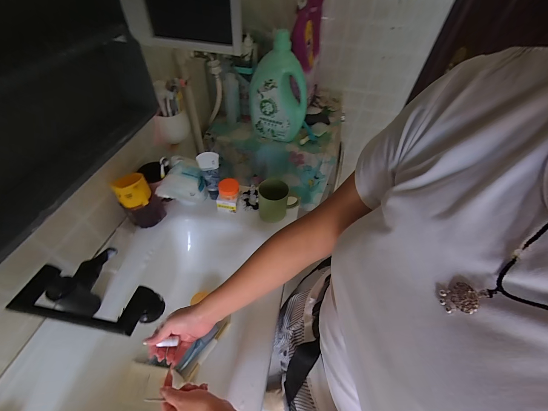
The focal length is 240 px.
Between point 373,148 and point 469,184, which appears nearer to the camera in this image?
point 469,184

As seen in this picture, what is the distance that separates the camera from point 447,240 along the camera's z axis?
6.62 inches

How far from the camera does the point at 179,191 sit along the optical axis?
2.111ft

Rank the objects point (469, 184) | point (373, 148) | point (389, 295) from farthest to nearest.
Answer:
point (373, 148), point (389, 295), point (469, 184)

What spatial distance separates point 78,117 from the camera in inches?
18.15

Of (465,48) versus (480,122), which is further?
(465,48)

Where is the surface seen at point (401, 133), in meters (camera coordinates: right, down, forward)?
(0.121, -0.068, 0.227)

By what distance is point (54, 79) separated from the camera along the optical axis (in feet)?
1.408

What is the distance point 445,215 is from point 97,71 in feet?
2.022

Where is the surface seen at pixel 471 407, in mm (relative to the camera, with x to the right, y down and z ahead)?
(111, 113, 134)

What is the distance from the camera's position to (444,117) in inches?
7.64

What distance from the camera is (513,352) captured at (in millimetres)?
129

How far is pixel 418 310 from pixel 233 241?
591mm

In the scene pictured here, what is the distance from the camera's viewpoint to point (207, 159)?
643mm

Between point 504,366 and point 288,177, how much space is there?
37.88 inches

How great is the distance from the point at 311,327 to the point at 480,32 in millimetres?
1419

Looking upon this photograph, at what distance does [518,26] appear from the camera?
98.6 centimetres

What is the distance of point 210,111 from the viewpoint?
1075mm

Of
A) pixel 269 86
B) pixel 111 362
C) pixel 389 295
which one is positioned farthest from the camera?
pixel 269 86

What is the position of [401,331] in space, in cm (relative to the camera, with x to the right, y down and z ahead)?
(9.6, 9.5, 17.9)

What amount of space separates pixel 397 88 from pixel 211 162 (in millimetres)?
1110

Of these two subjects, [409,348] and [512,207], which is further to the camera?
[409,348]

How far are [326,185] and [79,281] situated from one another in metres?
0.888
